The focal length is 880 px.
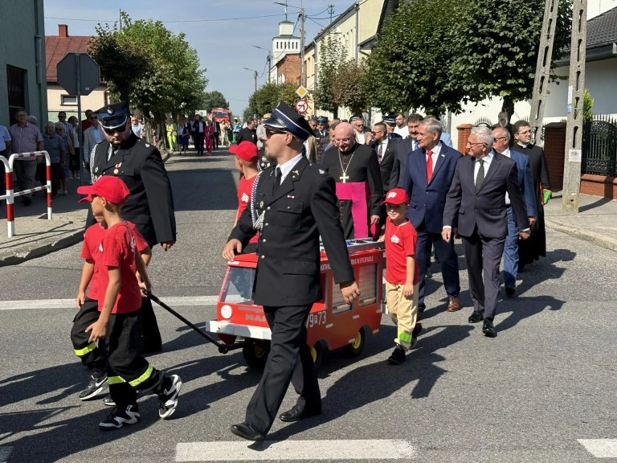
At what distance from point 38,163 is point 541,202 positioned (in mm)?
11363

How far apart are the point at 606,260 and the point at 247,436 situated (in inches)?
344

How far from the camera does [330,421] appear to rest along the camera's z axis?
5.50 meters

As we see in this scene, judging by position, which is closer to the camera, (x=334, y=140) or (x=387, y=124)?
(x=334, y=140)

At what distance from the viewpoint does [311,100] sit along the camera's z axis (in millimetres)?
77250

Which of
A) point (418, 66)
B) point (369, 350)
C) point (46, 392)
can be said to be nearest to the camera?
point (46, 392)

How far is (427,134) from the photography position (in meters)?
8.48

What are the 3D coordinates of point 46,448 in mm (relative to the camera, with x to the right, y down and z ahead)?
(-1489, 1233, 5023)

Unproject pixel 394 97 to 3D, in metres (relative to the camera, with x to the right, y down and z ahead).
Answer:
(2.86, -4.44, 29.27)

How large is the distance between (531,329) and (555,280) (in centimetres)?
276

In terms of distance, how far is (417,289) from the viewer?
23.1 feet

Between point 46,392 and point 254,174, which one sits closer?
point 46,392

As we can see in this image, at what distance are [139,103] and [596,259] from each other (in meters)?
28.2

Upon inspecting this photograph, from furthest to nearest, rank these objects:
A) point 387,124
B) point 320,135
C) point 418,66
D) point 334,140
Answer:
point 418,66 > point 320,135 > point 387,124 > point 334,140

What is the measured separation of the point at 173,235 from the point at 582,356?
3445 millimetres

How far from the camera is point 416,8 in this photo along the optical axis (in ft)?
96.9

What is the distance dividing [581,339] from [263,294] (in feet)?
12.6

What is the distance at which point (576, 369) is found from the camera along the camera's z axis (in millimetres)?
6789

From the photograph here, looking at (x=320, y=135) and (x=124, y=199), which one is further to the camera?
(x=320, y=135)

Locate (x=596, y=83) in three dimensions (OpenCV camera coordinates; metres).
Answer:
(8.08, -4.13, 24.75)

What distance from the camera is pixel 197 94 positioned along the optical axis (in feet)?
213

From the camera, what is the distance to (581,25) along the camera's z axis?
17469mm

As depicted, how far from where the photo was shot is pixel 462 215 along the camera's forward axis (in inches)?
330
